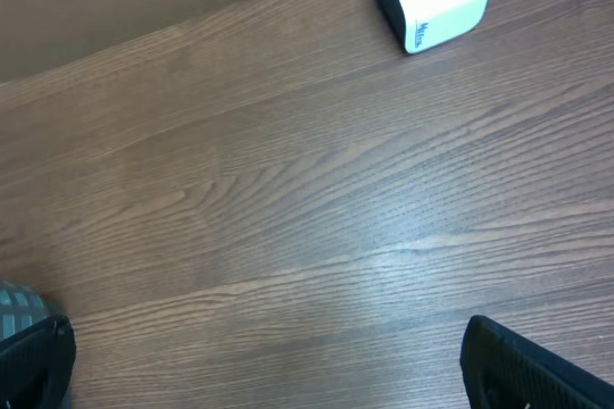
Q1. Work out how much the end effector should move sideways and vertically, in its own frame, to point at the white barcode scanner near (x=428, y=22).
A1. 17.6 cm to the right, then 7.6 cm up

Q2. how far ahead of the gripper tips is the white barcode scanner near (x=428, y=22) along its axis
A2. 36.7 cm

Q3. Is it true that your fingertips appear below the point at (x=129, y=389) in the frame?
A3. no

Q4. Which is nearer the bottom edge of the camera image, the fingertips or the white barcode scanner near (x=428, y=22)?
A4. the fingertips

